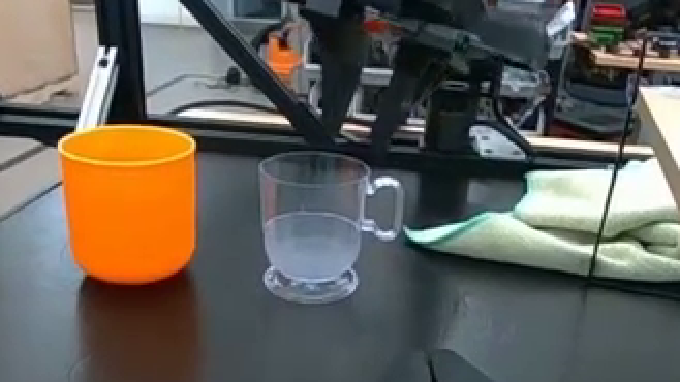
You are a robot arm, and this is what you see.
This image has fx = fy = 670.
camera to the light green cloth distance pls
A rough figure will do.
=> 522 mm
is the orange handled mug thinner than 40 mm across
(Y/N)
=> N
Could you work out the distance between the orange handled mug at 129,217 and the light green cloth at 542,236? A rough figure will do.
=> 305 mm
What's the distance from my viewpoint to the orange handled mug? A rough figure will do.
=> 422 mm
